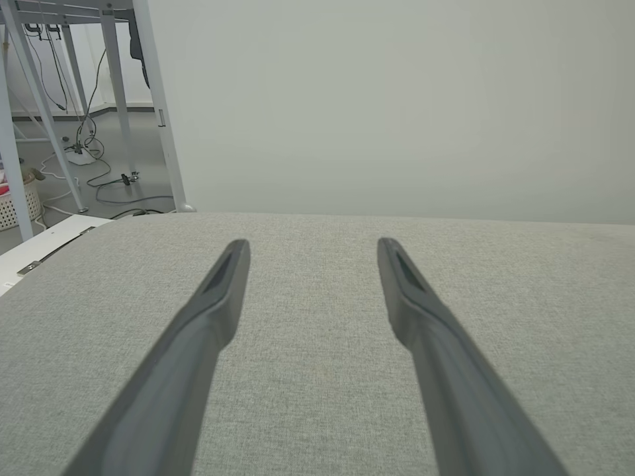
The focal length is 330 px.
**The spot at pixel (254, 26) — depth?**
The spot at pixel (254, 26) sits 532 mm from the camera.

**Am I right that the spot at pixel (36, 397) is closer to the camera than the spot at pixel (109, 186), or not?**
Yes.

**How far into the scene is the spot at pixel (99, 350), counting from the camera?**
The distance between the lens and the spot at pixel (99, 350) is 252 mm.

**How far from the camera would you say the spot at pixel (301, 141) is?**
The estimated depth of the spot at pixel (301, 141) from the camera is 633 mm.

**Which of the two, the spot at pixel (602, 352) or the spot at pixel (519, 160), is further from the camera?**
Comparing the spot at pixel (519, 160) and the spot at pixel (602, 352), the more distant object is the spot at pixel (519, 160).

**Let me check the distance from the spot at pixel (254, 26) to the spot at pixel (36, 397).**
From the spot at pixel (254, 26) to the spot at pixel (36, 397) it is 582 mm.

**What is the direct line distance between the spot at pixel (99, 350) and the spot at pixel (301, 141)?**
In the real scene, the spot at pixel (99, 350) and the spot at pixel (301, 141) are separated by 498 mm, point to point.

